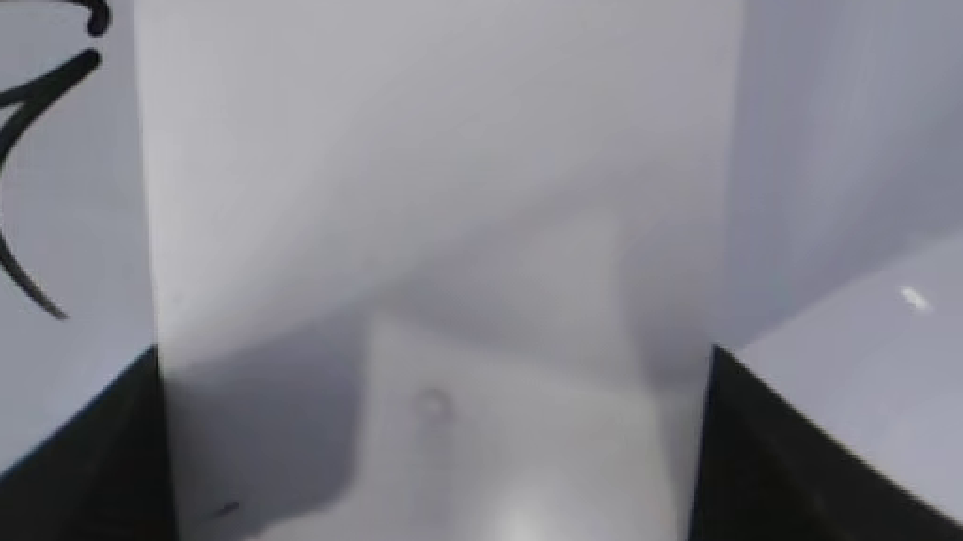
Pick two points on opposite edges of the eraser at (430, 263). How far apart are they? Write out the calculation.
Real span ≈ 5.8 cm
Opposite edges: (151, 263), (719, 263)
Span in pixels = 719 - 151 = 568 px
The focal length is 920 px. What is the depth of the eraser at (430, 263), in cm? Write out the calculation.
Depth = focal length * real span / span in pixels = 920 * 5.8 / 568 = 9.4 cm
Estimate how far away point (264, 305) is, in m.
0.10
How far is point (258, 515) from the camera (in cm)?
10.3
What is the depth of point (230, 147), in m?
0.09
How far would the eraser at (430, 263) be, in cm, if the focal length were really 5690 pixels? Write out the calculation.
Depth = focal length * real span / span in pixels = 5690 * 5.8 / 568 = 58.1 cm
